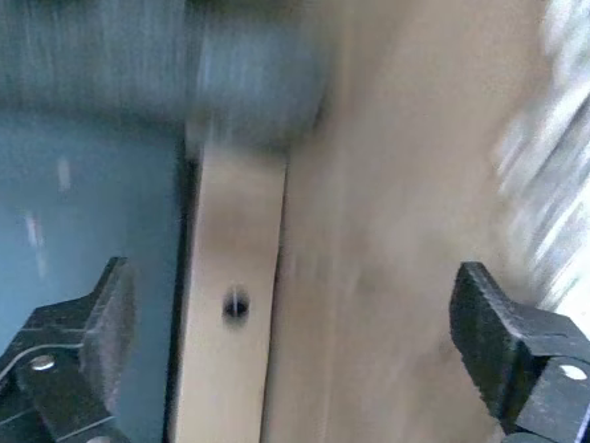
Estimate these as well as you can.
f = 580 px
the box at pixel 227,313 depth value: 34.7 centimeters
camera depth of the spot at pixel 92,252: 34.5 centimeters
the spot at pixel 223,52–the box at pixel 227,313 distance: 15.1 centimeters
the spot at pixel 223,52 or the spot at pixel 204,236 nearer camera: The spot at pixel 223,52
